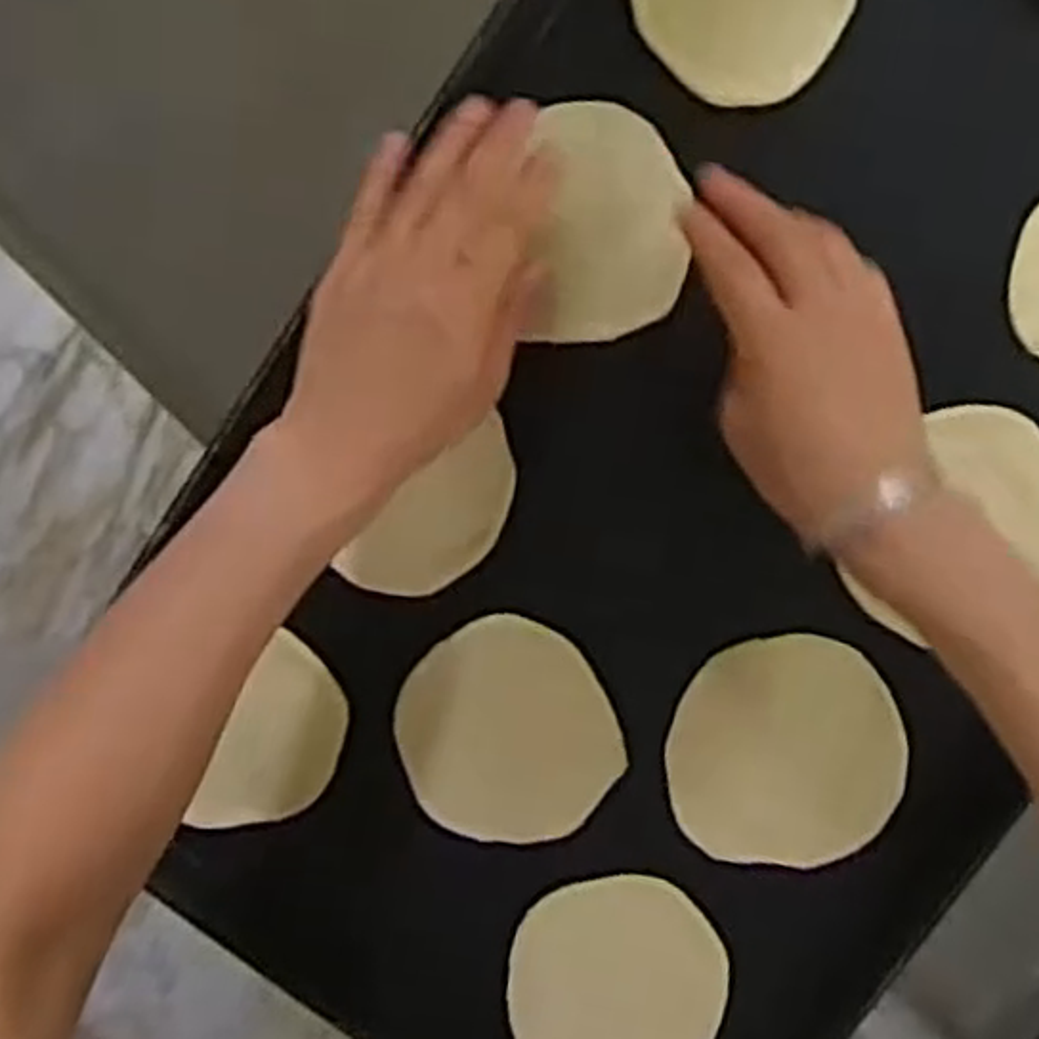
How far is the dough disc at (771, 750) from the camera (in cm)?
62.5
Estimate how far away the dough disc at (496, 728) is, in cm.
63.1
